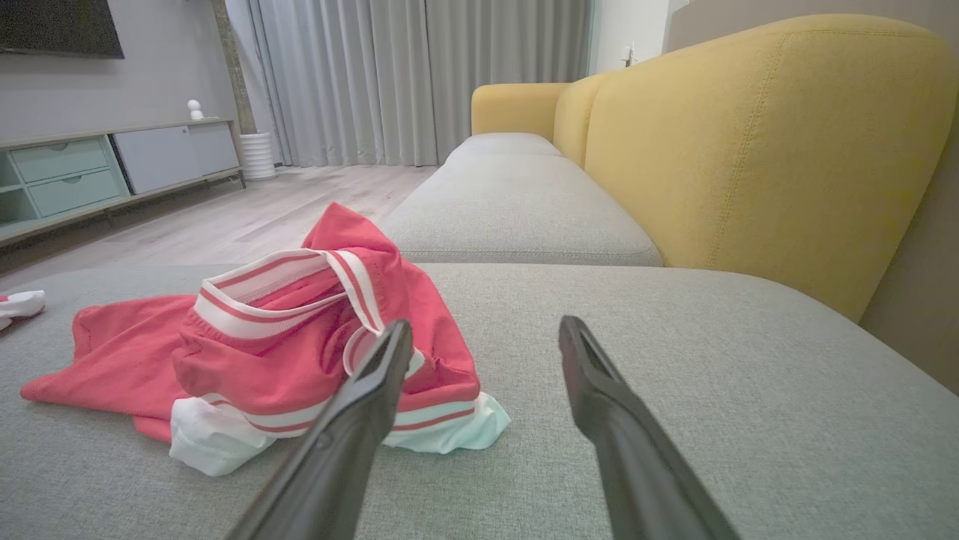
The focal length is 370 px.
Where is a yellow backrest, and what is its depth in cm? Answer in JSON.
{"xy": [767, 139], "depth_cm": 49.2}
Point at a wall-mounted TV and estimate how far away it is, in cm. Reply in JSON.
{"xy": [81, 27], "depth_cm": 181.3}
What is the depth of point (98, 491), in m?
0.195
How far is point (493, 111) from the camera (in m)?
2.658
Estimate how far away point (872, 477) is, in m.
0.195
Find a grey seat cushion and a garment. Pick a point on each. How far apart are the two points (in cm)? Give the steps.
Grey seat cushion: at (504, 208), depth ≈ 74.6 cm
Garment: at (225, 362), depth ≈ 18.7 cm
Gap in the image plane ≈ 28.1 cm
Depth gap = 74.6 - 18.7 = 55.9 cm
Distance = sqrt(gap in the image plane^2 + depth gap^2) = sqrt(28.1^2 + 55.9^2) = 62.6 cm
